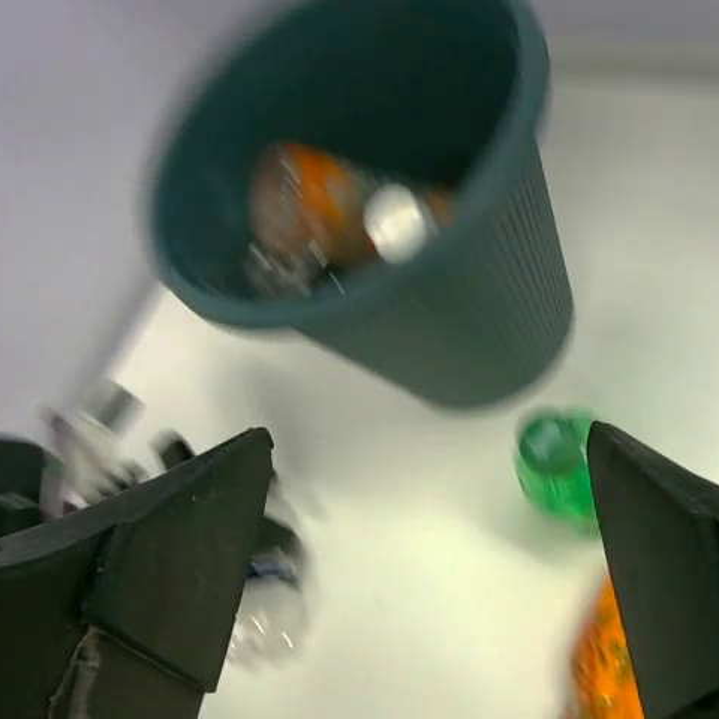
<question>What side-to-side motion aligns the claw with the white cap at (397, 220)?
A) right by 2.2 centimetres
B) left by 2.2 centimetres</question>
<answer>B</answer>
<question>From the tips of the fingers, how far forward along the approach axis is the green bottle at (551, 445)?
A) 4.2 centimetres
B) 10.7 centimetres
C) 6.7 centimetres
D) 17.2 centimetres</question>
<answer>C</answer>
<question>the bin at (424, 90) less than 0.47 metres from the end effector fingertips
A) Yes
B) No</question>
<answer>A</answer>
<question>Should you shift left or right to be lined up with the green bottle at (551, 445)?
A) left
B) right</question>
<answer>B</answer>
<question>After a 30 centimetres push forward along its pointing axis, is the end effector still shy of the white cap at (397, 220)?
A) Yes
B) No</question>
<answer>B</answer>
